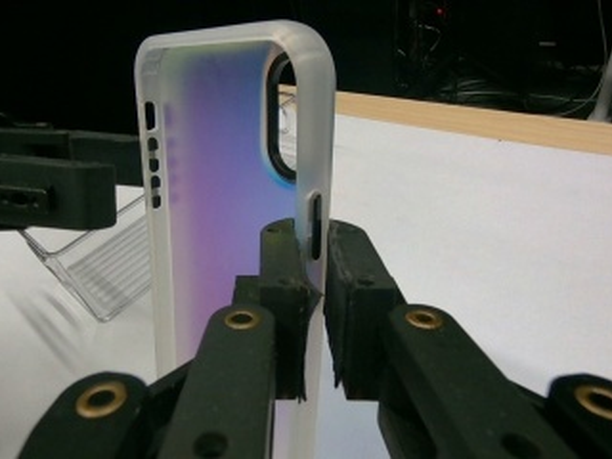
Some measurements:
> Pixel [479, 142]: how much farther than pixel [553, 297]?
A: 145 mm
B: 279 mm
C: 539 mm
A: 145 mm
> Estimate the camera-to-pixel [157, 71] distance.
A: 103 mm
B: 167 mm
A: 103 mm
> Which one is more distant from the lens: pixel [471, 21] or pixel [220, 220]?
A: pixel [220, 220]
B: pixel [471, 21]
B: pixel [471, 21]
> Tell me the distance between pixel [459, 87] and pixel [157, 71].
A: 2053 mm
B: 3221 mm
A: 2053 mm
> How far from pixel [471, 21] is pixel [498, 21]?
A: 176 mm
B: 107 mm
B: 107 mm
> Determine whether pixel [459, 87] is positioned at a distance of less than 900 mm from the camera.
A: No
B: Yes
A: No
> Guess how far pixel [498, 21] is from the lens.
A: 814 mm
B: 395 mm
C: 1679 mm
C: 1679 mm
